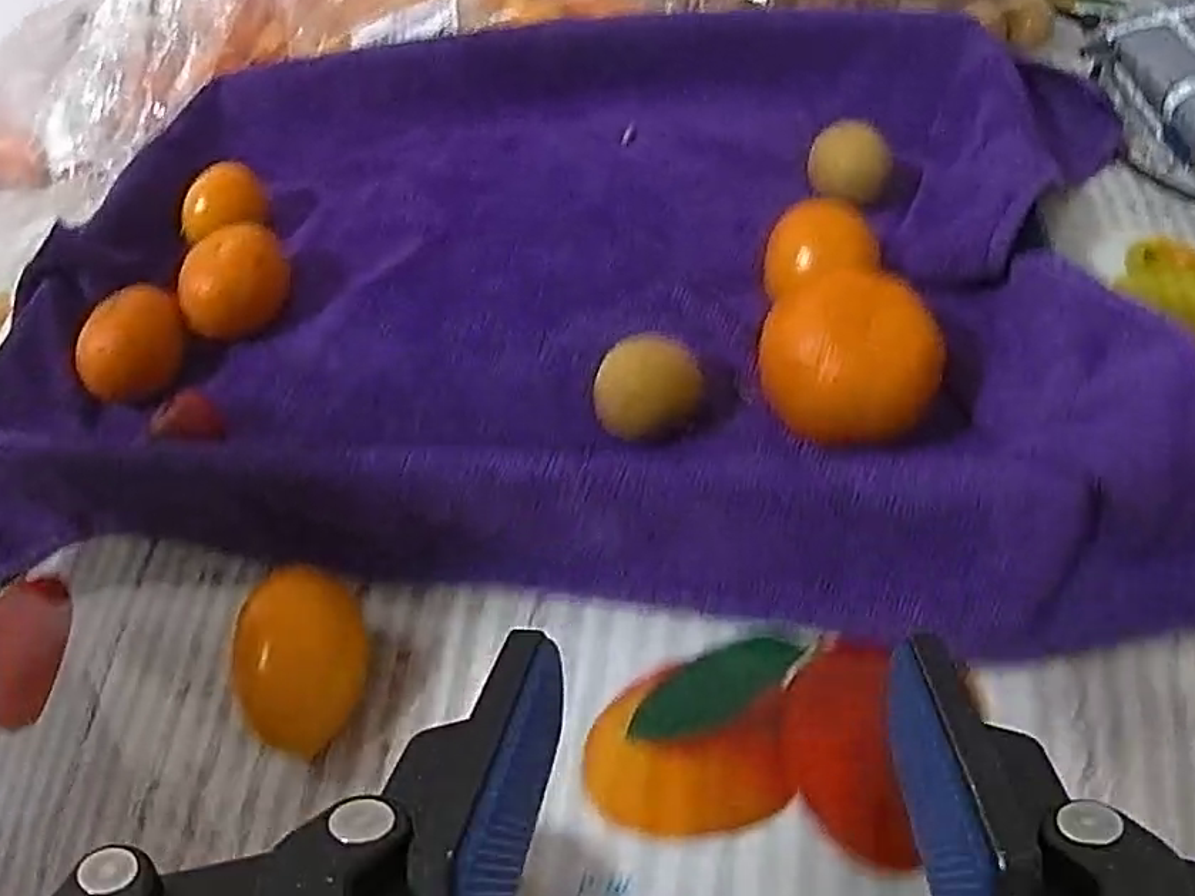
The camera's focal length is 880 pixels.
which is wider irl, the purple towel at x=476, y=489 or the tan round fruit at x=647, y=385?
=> The purple towel.
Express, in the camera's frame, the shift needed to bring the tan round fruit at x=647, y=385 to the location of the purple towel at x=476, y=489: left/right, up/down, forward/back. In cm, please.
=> Left 3.3 cm, down 2.3 cm, back 2.9 cm.
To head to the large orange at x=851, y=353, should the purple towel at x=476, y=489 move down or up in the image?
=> Up.
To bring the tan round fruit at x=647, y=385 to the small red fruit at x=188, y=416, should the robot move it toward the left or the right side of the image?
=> Left.
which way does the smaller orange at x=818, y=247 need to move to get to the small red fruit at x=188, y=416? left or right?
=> Left.
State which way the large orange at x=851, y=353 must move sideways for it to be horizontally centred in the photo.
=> Left.
